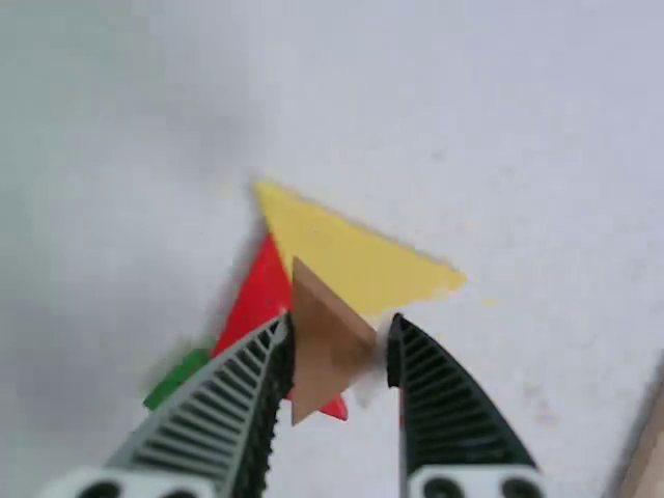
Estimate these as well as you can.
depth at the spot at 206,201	17.9 centimeters.
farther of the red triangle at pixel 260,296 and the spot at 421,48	The red triangle at pixel 260,296.
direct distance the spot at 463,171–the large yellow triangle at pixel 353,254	5.0 centimeters.
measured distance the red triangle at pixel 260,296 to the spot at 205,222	3.6 centimeters.
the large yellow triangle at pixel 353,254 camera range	17.6 centimeters.
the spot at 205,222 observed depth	18.3 centimeters.
